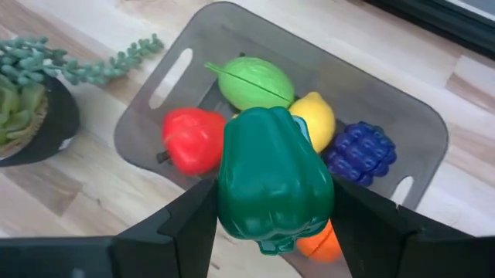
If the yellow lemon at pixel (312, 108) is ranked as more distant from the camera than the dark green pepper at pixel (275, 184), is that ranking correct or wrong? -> correct
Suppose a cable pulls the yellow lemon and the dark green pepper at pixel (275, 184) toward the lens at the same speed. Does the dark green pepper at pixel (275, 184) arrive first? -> yes
